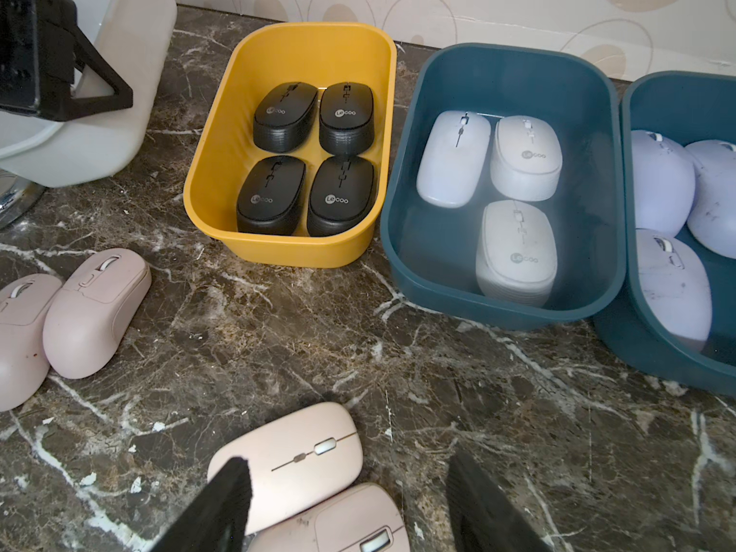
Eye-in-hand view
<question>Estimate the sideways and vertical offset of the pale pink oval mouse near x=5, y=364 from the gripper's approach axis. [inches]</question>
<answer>It's 10.6in to the left and 3.0in down.</answer>
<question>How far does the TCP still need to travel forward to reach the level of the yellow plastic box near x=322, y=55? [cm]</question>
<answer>Roughly 35.9cm.</answer>
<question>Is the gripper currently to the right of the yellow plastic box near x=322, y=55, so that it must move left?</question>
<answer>yes</answer>
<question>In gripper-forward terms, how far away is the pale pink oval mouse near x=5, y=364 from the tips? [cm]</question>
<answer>Roughly 13.7cm ahead of the tips.</answer>
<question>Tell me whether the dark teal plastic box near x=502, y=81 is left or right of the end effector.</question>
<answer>Right, as far as I can tell.</answer>
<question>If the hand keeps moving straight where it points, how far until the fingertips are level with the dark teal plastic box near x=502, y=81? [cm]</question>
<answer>I'd say 30.5cm.</answer>
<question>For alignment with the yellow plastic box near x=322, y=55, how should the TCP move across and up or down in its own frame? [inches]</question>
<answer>You'd move 1.2in to the left and 5.5in up.</answer>
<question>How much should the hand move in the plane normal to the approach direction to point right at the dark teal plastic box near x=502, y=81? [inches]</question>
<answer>Shift 5.8in to the right and 4.5in up.</answer>
